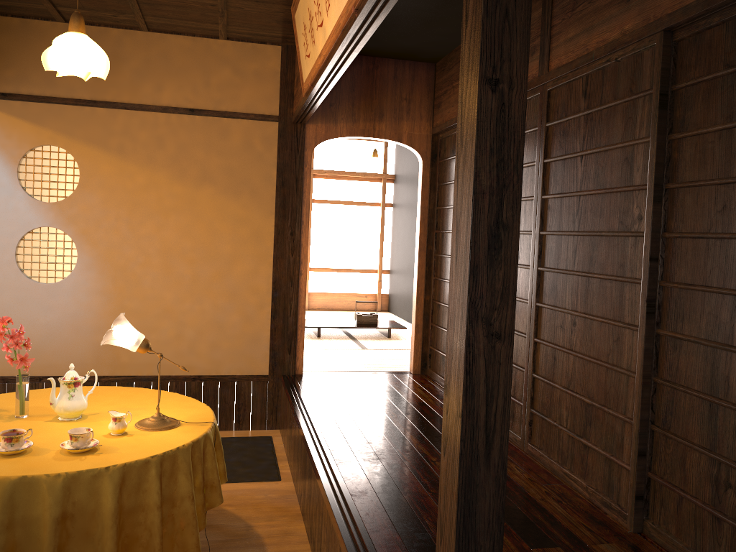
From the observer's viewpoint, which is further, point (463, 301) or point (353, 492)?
point (353, 492)

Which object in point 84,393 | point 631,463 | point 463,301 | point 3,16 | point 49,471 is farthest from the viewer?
point 3,16

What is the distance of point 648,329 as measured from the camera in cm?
254

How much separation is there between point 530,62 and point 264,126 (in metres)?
2.22

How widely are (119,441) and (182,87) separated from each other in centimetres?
304

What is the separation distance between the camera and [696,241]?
7.74 feet

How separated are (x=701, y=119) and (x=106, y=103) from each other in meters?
4.00

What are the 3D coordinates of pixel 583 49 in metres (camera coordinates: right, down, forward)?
(1.03, -1.00, 3.05)

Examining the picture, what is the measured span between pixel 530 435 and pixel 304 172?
8.80 feet

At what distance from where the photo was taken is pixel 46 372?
472cm

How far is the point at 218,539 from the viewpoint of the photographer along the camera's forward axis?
3.26 metres

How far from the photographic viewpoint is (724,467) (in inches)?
86.1

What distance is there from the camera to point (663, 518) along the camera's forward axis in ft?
8.13

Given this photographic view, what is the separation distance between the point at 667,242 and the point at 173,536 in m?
2.30

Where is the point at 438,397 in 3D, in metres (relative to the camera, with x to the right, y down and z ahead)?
(0.51, 1.01, 4.59)

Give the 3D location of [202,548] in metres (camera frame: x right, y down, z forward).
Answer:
(-0.82, 1.44, 3.16)

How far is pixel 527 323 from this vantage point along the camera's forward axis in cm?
351

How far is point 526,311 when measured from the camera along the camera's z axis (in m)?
3.57

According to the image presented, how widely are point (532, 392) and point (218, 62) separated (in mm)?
3338

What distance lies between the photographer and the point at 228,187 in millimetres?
4940

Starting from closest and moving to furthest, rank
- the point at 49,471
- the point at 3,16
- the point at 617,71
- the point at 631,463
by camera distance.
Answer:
the point at 49,471, the point at 631,463, the point at 617,71, the point at 3,16

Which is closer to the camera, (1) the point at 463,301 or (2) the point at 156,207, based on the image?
(1) the point at 463,301

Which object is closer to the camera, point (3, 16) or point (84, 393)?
point (84, 393)
